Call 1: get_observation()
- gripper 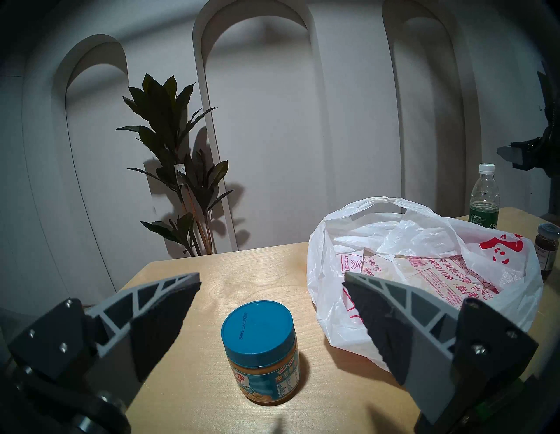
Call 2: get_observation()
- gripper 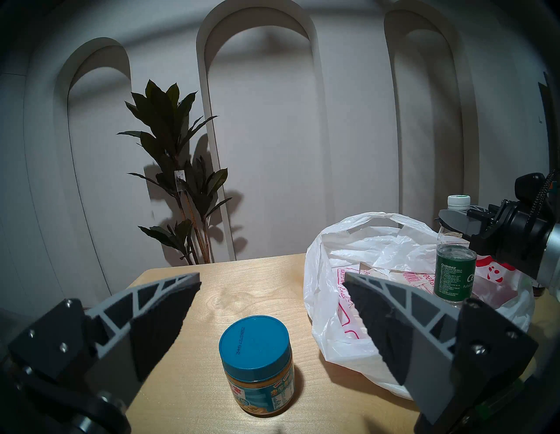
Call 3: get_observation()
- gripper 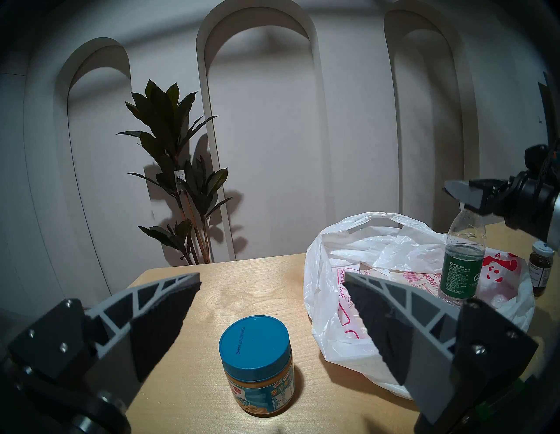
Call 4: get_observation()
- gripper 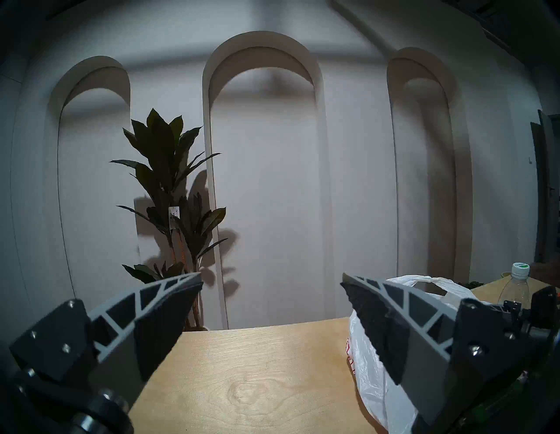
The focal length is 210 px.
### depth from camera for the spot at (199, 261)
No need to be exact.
1.37 m.

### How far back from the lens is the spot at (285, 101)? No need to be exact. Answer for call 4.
1.53 m.

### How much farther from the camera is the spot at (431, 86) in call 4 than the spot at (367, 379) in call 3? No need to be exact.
1.41 m.

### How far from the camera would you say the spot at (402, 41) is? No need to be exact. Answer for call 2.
1.42 m.

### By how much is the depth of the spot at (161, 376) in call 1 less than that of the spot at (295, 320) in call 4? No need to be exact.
1.42 m.

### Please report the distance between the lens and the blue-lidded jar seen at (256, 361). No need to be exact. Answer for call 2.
0.19 m.

